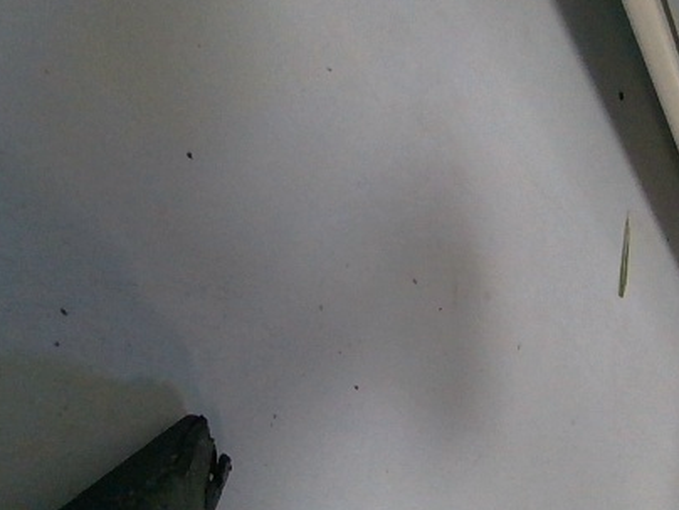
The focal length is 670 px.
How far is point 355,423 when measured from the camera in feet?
0.421

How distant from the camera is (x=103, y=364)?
9.3cm

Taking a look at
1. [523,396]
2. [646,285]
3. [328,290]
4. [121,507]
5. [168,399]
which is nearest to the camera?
[121,507]

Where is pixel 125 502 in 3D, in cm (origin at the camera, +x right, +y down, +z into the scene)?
(-2.5, 2.8, 7.7)

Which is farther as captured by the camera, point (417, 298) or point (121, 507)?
point (417, 298)

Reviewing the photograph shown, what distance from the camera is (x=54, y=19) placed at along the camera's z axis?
0.300 ft

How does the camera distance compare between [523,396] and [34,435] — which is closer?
[34,435]

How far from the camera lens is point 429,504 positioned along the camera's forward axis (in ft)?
0.477

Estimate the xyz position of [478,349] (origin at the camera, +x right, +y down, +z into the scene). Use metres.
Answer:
(0.034, 0.023, 0.162)

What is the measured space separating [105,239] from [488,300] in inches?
3.92

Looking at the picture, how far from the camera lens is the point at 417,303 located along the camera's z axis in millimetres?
144

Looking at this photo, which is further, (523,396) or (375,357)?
(523,396)

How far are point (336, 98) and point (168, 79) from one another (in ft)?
0.113

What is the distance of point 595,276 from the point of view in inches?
8.46

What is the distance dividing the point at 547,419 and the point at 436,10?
116 mm

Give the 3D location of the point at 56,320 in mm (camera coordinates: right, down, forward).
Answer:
(-36, 9, 89)

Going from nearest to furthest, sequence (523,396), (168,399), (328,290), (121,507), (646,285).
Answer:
(121,507) < (168,399) < (328,290) < (523,396) < (646,285)

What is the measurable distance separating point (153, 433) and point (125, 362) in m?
0.011

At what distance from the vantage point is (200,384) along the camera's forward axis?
0.103m

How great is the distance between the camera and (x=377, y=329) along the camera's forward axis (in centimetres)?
13.4

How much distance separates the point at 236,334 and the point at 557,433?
125 millimetres

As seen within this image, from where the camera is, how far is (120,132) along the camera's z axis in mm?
97

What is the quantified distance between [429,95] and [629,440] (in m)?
0.167
